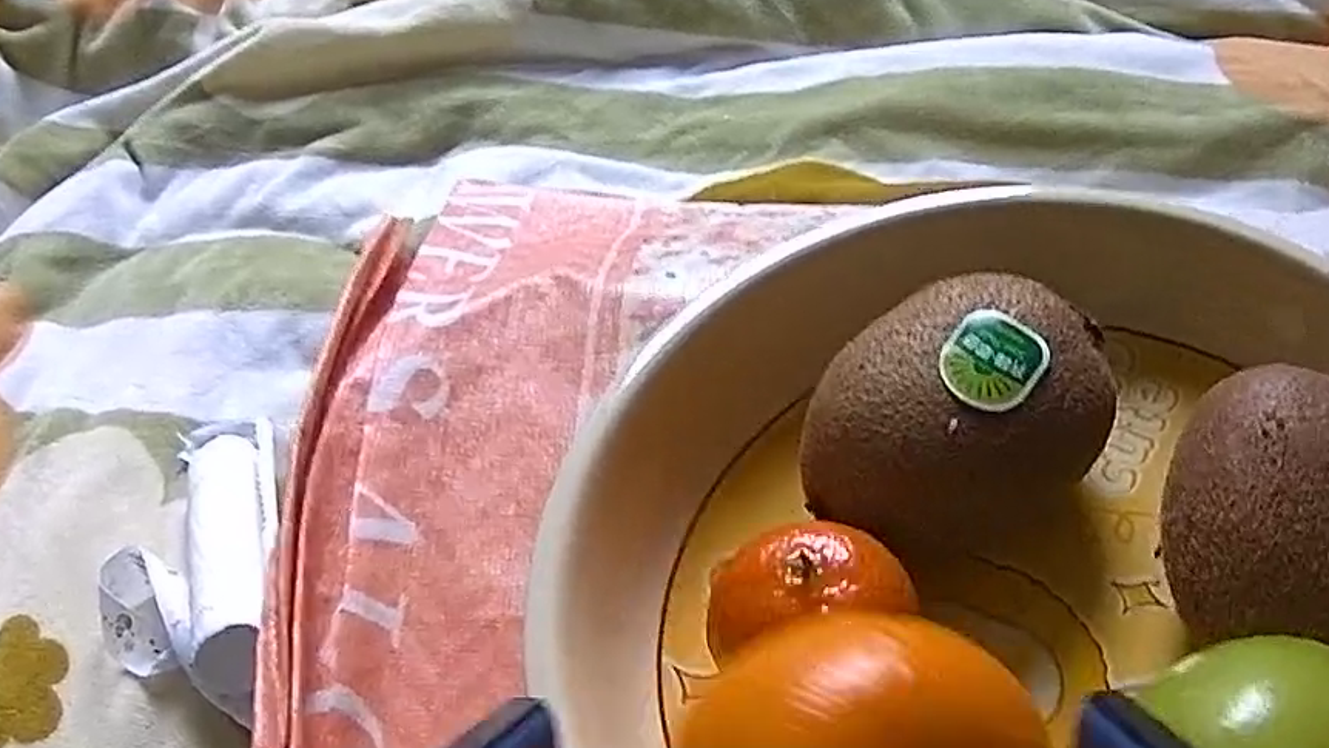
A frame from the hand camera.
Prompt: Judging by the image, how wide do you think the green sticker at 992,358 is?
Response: 0.018 metres

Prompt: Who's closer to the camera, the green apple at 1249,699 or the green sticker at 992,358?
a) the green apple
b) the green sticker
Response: a

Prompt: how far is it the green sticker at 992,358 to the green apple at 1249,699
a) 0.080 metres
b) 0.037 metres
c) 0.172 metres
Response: a

